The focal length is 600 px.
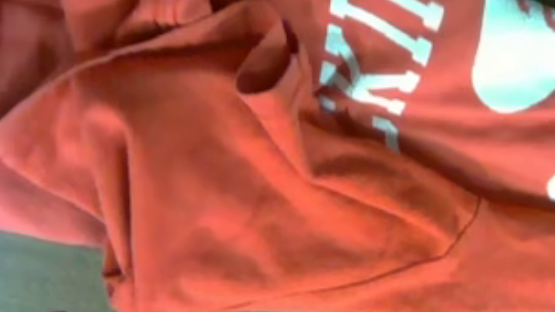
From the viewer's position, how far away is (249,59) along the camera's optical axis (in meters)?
0.22

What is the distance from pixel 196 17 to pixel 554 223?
0.17m

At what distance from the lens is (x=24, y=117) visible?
22.7 cm

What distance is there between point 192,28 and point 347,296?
12.4cm

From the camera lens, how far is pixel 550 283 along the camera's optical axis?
0.823ft

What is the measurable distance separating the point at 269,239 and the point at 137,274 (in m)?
0.05

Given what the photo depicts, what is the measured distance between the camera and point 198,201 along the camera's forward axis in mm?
230

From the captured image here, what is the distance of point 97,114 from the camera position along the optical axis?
220 millimetres

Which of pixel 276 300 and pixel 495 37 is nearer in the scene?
pixel 495 37

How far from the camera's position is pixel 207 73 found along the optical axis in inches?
8.74

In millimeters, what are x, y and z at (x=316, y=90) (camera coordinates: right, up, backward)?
(16, 26, -233)

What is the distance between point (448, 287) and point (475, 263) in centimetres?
1.6

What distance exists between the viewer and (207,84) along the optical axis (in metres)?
0.22

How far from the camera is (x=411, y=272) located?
24.5 centimetres

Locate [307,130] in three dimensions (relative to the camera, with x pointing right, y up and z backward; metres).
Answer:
(0.012, 0.010, -0.229)

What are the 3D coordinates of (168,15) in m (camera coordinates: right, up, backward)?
(-0.038, 0.050, -0.217)

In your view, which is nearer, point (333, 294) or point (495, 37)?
point (495, 37)

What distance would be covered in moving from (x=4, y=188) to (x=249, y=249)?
94mm

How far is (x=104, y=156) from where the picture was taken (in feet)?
0.74

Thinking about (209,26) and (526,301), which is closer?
(209,26)

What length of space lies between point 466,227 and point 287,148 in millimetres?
86
